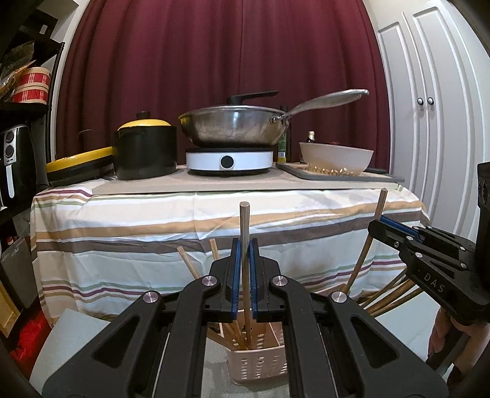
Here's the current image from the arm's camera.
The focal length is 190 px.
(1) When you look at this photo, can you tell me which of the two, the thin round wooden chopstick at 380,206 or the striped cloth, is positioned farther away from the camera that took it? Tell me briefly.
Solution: Looks like the striped cloth.
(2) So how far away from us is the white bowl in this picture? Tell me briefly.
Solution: 44.3 centimeters.
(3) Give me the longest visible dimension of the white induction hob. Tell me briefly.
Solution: Roughly 23.1 centimeters at its longest.
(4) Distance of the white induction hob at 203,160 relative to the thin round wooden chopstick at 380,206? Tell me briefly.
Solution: Roughly 39.3 centimeters in a straight line.
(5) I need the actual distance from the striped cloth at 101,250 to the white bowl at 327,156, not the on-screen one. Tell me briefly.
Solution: My estimate is 59.6 centimeters.
